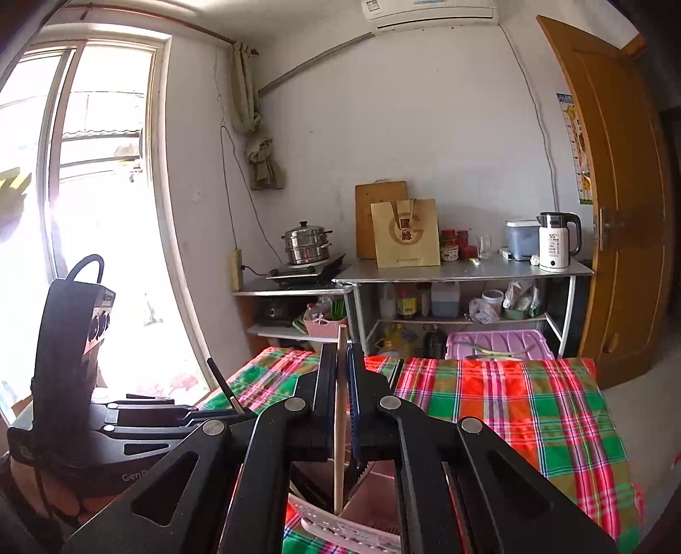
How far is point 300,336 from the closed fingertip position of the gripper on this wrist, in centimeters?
127.2

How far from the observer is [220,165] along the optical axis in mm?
1298

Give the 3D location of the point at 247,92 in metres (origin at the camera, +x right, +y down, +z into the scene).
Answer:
(-0.589, -1.243, 1.274)

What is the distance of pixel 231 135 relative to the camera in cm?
133.2

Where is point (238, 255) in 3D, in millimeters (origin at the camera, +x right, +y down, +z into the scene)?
(-580, -177, 1426)

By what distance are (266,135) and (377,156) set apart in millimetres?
799

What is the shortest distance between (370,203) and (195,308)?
3.698 ft

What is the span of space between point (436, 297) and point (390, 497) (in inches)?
50.37

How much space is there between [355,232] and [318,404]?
1541mm

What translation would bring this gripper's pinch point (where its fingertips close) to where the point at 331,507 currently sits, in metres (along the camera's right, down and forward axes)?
(-0.008, 0.175, 0.054)

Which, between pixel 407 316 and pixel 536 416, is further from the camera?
pixel 407 316

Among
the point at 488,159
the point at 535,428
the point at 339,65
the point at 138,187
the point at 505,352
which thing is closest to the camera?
the point at 535,428

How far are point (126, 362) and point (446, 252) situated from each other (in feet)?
9.717

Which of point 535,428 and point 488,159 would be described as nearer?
point 535,428

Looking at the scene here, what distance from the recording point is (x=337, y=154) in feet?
4.824

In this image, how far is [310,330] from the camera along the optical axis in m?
1.329

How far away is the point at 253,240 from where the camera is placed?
5.161ft

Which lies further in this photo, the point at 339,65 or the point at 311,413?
the point at 339,65

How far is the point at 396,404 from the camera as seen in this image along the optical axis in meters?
0.077

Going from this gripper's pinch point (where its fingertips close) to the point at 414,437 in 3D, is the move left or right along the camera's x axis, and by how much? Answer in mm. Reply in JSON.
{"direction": "right", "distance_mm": 20}

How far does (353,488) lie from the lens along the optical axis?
175 millimetres

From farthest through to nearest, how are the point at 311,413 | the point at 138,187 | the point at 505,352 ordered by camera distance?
the point at 138,187 → the point at 505,352 → the point at 311,413

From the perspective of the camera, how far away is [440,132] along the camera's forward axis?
47.31 inches

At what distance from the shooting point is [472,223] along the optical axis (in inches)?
50.68

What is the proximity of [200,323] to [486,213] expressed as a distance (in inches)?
65.57

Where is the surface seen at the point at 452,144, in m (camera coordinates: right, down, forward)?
(0.630, -0.780, 1.200)

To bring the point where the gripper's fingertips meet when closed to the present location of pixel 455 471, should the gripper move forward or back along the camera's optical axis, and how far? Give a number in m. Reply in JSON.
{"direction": "back", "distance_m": 0.072}
